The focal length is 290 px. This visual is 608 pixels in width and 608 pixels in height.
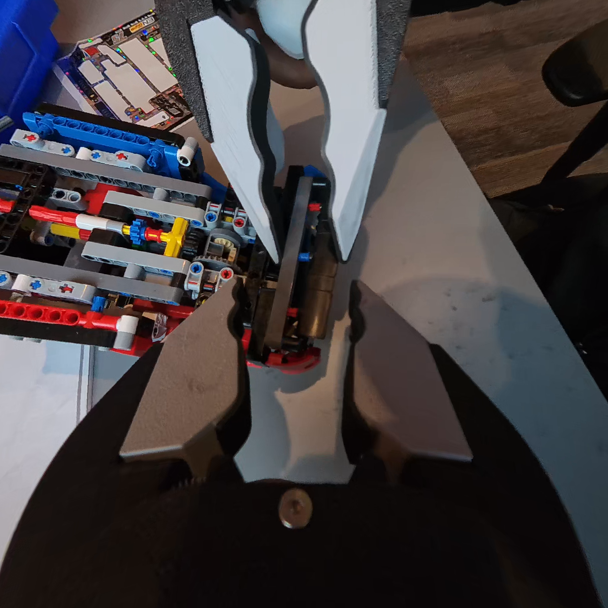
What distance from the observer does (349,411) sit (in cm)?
7.3

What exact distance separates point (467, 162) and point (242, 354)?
129.2 centimetres

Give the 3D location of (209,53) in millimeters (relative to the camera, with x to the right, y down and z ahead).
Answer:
(-38, -100, 115)

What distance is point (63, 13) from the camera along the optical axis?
1.025ft

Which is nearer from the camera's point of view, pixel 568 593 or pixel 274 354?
pixel 568 593

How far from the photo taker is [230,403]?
72mm

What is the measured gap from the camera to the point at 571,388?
18.7cm

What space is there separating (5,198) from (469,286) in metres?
0.287

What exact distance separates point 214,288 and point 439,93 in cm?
146.5

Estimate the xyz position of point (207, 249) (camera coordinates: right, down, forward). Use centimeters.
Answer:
(-5.5, -3.1, 16.2)

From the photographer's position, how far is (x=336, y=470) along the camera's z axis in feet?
0.569

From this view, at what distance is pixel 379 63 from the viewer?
10.4cm

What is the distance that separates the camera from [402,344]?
0.301ft

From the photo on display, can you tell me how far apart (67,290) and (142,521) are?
0.433ft

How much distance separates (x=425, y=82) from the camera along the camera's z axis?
1.211 meters

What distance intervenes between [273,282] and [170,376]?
8.5 cm

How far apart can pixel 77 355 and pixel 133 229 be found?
11.0 centimetres

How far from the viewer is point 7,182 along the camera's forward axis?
0.151 m

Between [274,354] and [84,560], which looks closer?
[84,560]

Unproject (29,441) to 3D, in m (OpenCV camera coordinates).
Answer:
(-0.175, 0.088, 0.177)

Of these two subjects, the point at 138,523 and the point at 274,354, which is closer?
the point at 138,523
